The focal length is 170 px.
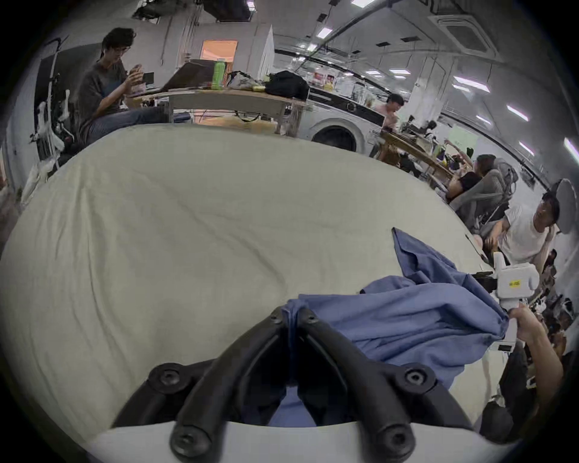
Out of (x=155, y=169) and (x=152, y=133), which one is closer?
(x=155, y=169)

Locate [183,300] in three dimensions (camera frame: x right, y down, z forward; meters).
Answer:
(-0.113, 0.073, 0.152)

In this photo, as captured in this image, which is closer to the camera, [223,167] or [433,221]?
[223,167]

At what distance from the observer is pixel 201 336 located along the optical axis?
0.13 meters

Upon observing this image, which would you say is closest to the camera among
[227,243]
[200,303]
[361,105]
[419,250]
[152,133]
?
[200,303]

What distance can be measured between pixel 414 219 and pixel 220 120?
159.6cm

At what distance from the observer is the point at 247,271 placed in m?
0.20

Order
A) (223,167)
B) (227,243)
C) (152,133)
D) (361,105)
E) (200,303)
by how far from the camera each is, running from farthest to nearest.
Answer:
(361,105)
(152,133)
(223,167)
(227,243)
(200,303)

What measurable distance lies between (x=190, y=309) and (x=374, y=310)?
19.0 cm

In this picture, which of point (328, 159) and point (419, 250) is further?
point (328, 159)

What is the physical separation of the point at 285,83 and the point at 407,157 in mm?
3821

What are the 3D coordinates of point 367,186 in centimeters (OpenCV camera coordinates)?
(24.4, -14.5, 49.4)

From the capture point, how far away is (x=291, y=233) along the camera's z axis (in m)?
0.26

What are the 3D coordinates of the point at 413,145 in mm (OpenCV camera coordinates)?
(1029, -722, 1069)

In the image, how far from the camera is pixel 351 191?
42.9cm

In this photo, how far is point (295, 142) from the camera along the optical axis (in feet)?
2.19

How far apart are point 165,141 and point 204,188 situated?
363 millimetres

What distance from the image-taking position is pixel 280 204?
0.31 meters

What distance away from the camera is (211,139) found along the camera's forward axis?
1.632 ft

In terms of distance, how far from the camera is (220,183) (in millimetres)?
314

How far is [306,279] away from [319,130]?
109.9 centimetres

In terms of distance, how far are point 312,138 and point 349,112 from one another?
31.3cm

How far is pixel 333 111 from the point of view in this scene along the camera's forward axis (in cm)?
89.5
